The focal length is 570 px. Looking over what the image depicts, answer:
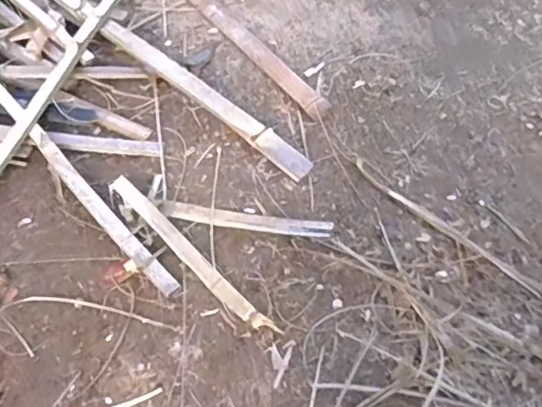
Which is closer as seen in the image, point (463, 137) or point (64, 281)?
point (64, 281)

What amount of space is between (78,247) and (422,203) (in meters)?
0.56

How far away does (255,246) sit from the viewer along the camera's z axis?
2.945 ft

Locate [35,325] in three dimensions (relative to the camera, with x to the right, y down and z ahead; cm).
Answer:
(-34.6, 17.9, 82.3)

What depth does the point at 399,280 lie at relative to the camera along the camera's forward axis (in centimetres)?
85.2

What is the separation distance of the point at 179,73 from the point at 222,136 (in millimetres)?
150

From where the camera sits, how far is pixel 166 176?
0.98 m

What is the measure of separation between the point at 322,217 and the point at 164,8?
2.100 ft

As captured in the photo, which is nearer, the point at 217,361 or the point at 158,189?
the point at 217,361

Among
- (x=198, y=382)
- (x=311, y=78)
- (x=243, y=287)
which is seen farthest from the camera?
(x=311, y=78)

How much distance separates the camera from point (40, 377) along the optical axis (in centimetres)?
77.9

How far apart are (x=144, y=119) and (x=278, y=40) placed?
33.0cm

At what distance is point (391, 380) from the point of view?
0.78m

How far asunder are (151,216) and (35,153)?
275 millimetres

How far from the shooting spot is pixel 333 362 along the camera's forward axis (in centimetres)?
79.0

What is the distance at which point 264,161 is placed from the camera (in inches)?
39.02

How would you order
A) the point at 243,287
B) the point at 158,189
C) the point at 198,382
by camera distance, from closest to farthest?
1. the point at 198,382
2. the point at 243,287
3. the point at 158,189

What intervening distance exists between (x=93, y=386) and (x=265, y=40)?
75.0 cm

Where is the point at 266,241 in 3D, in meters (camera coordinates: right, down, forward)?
(-0.007, 0.059, 0.900)

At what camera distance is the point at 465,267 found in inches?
34.60

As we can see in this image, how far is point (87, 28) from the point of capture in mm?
1081

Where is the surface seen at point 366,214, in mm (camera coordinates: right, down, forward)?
(153, 17, 937)
